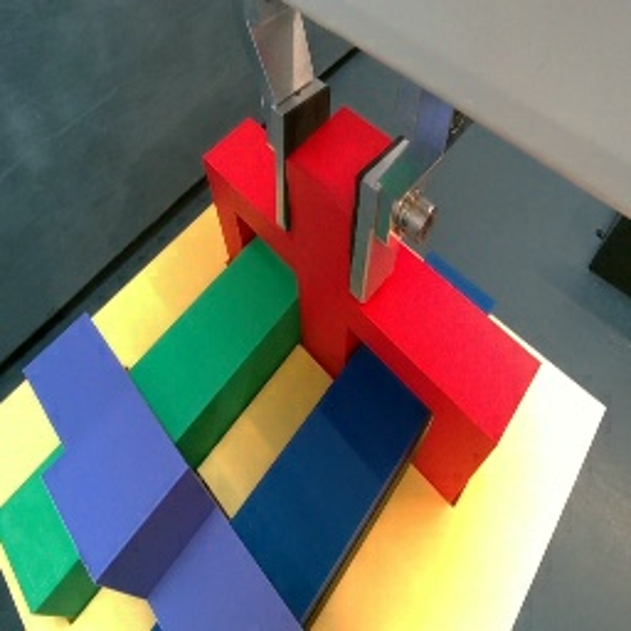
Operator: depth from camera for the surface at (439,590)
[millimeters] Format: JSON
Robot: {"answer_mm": 157}
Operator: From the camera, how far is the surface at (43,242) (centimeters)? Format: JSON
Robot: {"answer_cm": 28}
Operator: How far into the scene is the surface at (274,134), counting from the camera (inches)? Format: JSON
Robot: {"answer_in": 5}
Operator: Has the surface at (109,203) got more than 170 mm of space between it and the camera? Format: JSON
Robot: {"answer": true}
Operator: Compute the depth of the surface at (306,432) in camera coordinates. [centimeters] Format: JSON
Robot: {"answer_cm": 16}
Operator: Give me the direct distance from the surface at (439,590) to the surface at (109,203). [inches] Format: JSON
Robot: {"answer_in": 12}
